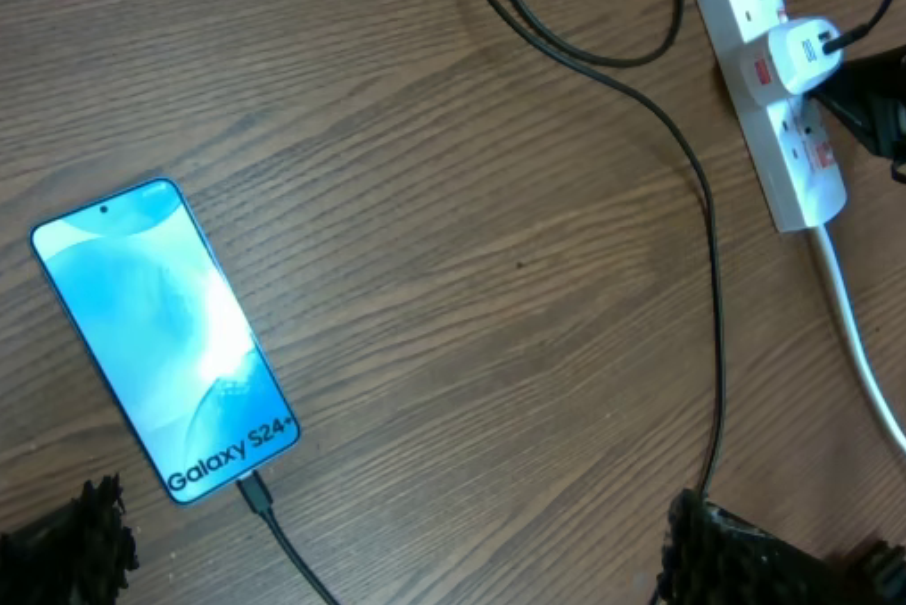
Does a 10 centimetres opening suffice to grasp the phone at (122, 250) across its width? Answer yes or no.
Yes
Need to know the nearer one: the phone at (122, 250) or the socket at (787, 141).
The phone
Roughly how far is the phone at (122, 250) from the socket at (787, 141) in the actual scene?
46.9 centimetres
